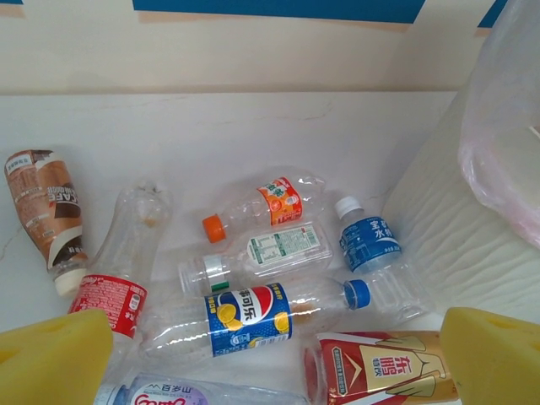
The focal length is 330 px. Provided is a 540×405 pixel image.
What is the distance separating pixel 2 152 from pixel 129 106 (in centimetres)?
17.3

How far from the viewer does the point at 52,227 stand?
1.099 feet

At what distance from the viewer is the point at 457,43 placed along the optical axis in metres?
0.574

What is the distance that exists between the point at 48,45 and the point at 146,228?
298 millimetres

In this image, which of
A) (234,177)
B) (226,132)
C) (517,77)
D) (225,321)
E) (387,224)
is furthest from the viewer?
(226,132)

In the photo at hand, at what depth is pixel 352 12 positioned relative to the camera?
487 mm

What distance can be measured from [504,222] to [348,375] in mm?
178

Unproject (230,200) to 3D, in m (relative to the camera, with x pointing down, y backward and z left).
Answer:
(-0.002, -0.439, 0.053)

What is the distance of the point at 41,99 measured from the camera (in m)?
0.482

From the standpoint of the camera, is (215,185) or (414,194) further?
(215,185)

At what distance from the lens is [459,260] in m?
0.317

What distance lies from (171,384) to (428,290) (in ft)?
0.944

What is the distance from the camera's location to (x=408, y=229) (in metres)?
0.377

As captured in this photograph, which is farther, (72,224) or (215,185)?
(215,185)

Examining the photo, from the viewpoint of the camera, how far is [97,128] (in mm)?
470

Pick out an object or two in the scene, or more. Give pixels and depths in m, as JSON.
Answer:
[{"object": "table", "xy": [253, 135], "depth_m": 0.510}, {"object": "loose bottles", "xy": [253, 316], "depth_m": 0.305}]

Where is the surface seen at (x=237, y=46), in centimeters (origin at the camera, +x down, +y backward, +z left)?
(-23.4, -49.7, 5.0)

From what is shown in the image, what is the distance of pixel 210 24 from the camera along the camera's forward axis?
1.509ft
